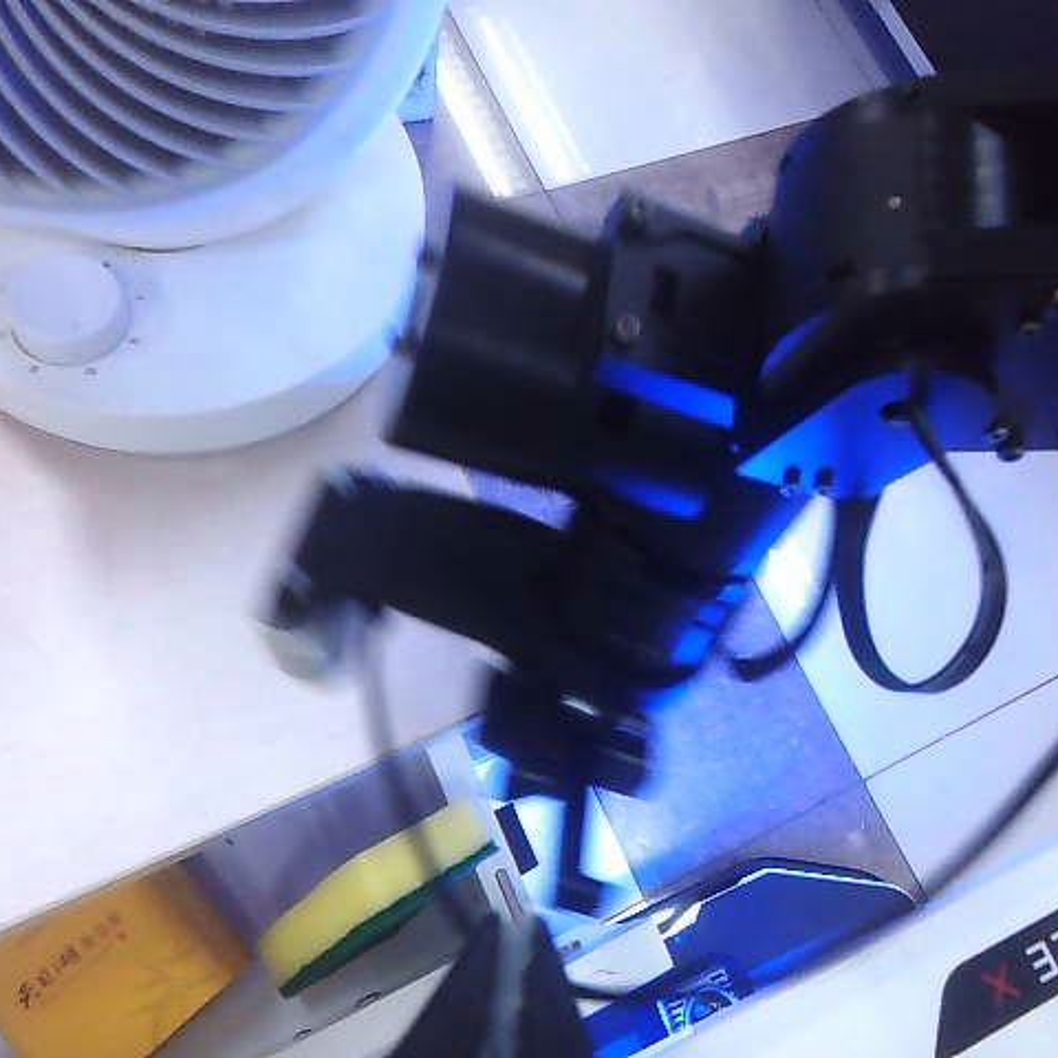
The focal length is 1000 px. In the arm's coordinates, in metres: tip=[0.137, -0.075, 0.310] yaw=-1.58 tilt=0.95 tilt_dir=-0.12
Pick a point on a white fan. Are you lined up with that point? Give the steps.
White fan: at (175, 221)
Going straight down, the gripper lands at: (453, 975)
Error right in the picture ≈ -0.098 m
Error up in the picture ≈ 0.191 m
Picture right, in the arm's axes = (cos(yaw), sin(yaw)) = (cos(-1.58), sin(-1.58)) = (-0.009, -1.000)
Picture up, in the arm's axes = (-sin(yaw), cos(yaw)) = (1.000, -0.009)
Move = error right × picture right + error up × picture up = -0.098 × (-0.009, -1.000) + 0.191 × (1.000, -0.009) = (0.192, 0.096) m
New position = tip + move = (0.137, -0.075) + (0.192, 0.096) = (0.329, 0.021) m
Length of the move = √(0.192² + 0.096²) = 0.215 m
Lined up (within 0.02 m)? 0.215 ≥ 0.02, so no
